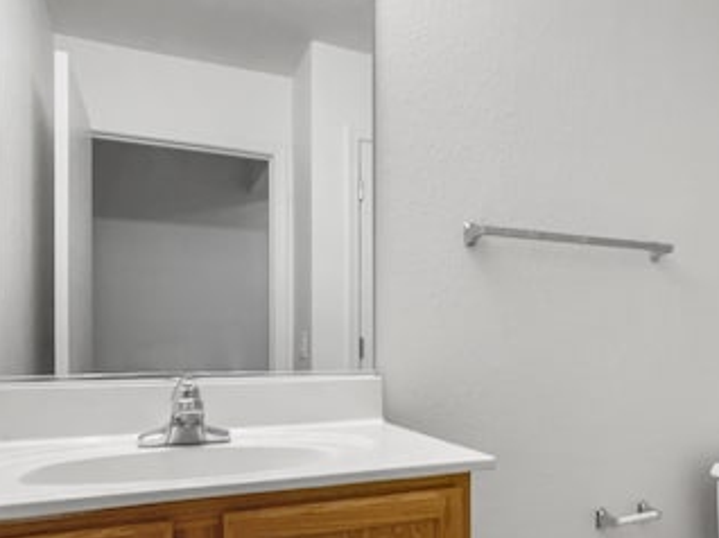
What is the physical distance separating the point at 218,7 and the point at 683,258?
1396 mm

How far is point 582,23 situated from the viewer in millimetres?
1766

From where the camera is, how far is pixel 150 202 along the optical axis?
1.48m

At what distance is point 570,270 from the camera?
1.74 m

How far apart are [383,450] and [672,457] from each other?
1.08 metres

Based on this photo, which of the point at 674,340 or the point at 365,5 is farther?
the point at 674,340

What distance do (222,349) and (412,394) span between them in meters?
0.43

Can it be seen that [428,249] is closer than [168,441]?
No

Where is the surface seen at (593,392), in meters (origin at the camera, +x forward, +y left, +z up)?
(1.75, -0.63, -0.33)

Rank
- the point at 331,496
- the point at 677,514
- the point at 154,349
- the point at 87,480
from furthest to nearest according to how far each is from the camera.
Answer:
the point at 677,514 > the point at 154,349 > the point at 87,480 > the point at 331,496

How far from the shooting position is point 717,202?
192 cm

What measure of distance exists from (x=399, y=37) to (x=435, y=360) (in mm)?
762

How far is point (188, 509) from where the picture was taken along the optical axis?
0.95 metres

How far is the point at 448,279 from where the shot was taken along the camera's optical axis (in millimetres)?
1626

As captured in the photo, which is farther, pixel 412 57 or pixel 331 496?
pixel 412 57

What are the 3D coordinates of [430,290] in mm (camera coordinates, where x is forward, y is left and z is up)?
(1609, -175, -49)

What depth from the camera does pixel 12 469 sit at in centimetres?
117

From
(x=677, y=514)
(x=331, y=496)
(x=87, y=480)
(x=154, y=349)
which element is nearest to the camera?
(x=331, y=496)

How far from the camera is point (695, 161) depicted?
6.21 feet

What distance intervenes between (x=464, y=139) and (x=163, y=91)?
0.66 m

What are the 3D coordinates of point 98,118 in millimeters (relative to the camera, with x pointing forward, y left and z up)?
(1456, 491, 298)

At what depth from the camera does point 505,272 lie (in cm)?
167

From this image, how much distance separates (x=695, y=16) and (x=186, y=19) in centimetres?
144
